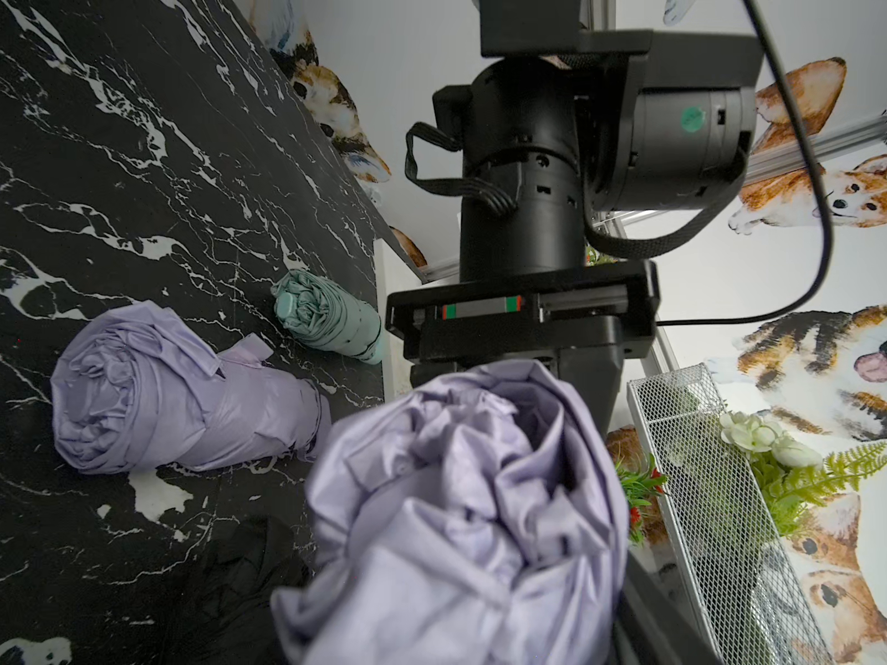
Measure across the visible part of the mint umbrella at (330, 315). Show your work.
Actual size ≈ 5.8 cm
Opposite edges: (311, 347), (346, 291)
Size in the image = √((346 − 311)² + (347 − 291)²) = 66 px
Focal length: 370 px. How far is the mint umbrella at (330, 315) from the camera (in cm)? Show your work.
Distance = focal length × actual size / size in the image = 370 × 5.8 / 66 = 32.5 cm
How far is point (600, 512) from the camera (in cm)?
6.8
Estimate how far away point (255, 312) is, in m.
0.318
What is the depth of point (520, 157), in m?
0.152
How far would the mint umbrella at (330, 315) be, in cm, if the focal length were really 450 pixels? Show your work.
Distance = focal length × actual size / size in the image = 450 × 5.8 / 66 = 39.5 cm
